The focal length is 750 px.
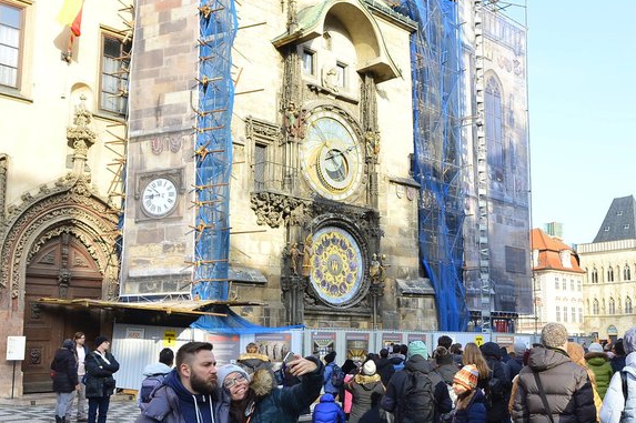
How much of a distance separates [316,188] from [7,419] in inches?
415

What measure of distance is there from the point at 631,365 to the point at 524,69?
29160 mm

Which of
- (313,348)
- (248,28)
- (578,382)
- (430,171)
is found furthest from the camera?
(430,171)

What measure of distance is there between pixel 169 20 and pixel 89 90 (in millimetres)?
2902

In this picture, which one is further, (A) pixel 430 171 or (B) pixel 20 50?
(A) pixel 430 171

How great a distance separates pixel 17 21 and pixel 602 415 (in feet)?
63.2

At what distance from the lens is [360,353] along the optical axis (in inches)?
784

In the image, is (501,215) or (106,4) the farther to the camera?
(501,215)

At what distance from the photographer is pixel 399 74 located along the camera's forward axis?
82.2 ft

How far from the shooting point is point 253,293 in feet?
66.2

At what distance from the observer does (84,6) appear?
21817 millimetres

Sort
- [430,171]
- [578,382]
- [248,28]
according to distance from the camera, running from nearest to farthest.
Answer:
1. [578,382]
2. [248,28]
3. [430,171]

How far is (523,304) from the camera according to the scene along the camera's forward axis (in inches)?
1190

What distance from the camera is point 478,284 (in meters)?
28.2

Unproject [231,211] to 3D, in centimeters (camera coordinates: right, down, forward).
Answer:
(-227, 2, 2022)

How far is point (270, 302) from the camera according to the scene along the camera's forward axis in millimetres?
20545

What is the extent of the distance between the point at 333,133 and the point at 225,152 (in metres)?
4.76

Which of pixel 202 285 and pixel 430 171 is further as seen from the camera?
pixel 430 171

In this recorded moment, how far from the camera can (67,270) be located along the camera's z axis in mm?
20412

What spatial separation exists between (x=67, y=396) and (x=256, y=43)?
37.9 ft

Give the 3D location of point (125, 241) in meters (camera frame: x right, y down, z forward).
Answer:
(-5.10, 0.83, 20.63)

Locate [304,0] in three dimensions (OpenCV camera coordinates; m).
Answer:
(-0.36, -6.43, 23.44)

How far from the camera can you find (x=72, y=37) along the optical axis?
834 inches
